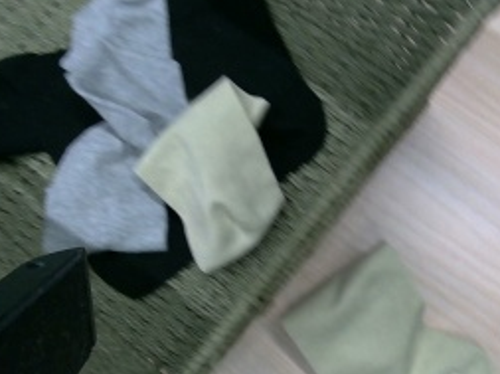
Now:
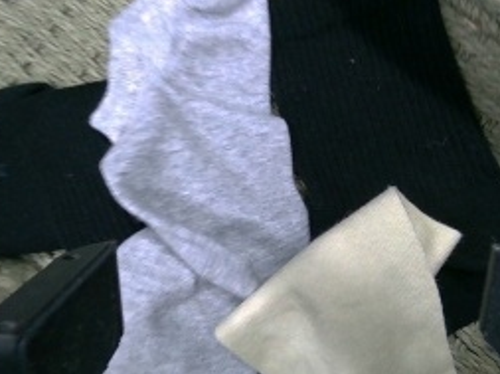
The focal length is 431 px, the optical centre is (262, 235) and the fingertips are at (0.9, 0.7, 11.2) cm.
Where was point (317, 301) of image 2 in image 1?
[188, 141]
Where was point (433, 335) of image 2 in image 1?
[259, 160]
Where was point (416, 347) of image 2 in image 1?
[248, 166]
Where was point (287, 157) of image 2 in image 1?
[179, 82]
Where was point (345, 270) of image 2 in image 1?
[202, 124]
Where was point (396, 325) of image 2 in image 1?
[233, 152]
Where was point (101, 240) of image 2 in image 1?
[68, 138]
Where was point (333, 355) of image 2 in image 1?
[198, 167]
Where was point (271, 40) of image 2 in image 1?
[169, 19]
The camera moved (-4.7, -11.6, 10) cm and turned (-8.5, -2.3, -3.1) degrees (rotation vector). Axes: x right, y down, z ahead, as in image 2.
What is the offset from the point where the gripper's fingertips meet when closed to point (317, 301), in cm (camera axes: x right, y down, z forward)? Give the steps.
In image 1: (188, 141)
Lens distortion: small
Corrected for the turn = (188, 141) rotated by (8.5, 2.3, 3.1) degrees = (210, 68)
Shift in y = 68 − 301 = -233 px
Pixels from centre = 68 − 235 = -167 px
Depth = (focal length × move down − pixels from centre × move ahead) ÷ shift = (431 × (-11.6) − (-167) × 10) ÷ (-233) = (-4999.6 − (-1670)) ÷ (-233) = -3329.6 ÷ (-233) = 14.3 cm
Right of the camera = (x − centre x) × depth ÷ focal length = (317 − 262) × 14.3 ÷ 431 = 1.8 cm
Down from the camera = (y − centre y) × depth ÷ focal length = (301 − 235) × 14.3 ÷ 431 = 2.2 cm
From the fingertips = (right, down, depth) − fingertips = (1.8, 2.2, 14.3) − (0.9, 0.7, 11.2) = (0.9, 1.5, 3.1) cm
Would closing now pinch that exact spot? no
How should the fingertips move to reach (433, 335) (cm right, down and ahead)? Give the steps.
In image 1: (259, 160)
Lens distortion: small
Corrected for the turn = (259, 160) rotated by (8.5, 2.3, 3.1) degrees = (283, 92)
Shift in y = 92 − 335 = -243 px
Pixels from centre = 92 − 235 = -143 px
Depth = (focal length × move down − pixels from centre × move ahead) ÷ shift = (431 × (-11.6) − (-143) × 10) ÷ (-243) = (-4999.6 − (-1430)) ÷ (-243) = -3569.6 ÷ (-243) = 14.7 cm
Right of the camera = (x − centre x) × depth ÷ focal length = (433 − 262) × 14.7 ÷ 431 = 5.8 cm
Down from the camera = (y − centre y) × depth ÷ focal length = (335 − 235) × 14.7 ÷ 431 = 3.4 cm
From the fingertips = (right, down, depth) − fingertips = (5.8, 3.4, 14.7) − (0.9, 0.7, 11.2) = (4.9, 2.7, 3.5) cm
Would closing now pinch that exact spot? no
